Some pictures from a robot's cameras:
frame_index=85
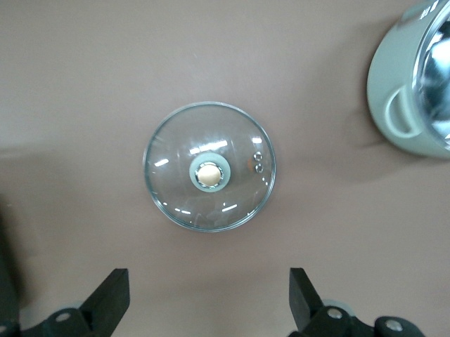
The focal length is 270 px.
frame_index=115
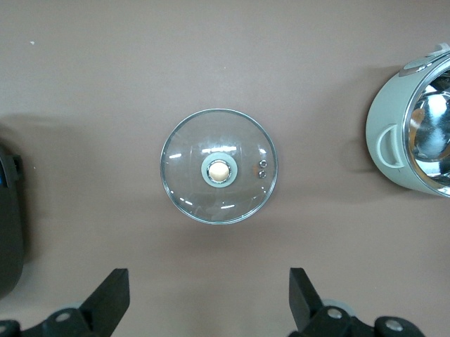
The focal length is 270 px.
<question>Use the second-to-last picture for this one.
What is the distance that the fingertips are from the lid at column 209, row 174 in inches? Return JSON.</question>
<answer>{"estimate_in": 11.8}</answer>
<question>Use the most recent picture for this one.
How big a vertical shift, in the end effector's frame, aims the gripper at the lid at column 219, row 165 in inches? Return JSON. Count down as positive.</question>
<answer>{"down_in": -1.6}</answer>
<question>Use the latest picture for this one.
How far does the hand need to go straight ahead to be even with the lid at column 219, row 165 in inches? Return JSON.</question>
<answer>{"estimate_in": 14.2}</answer>
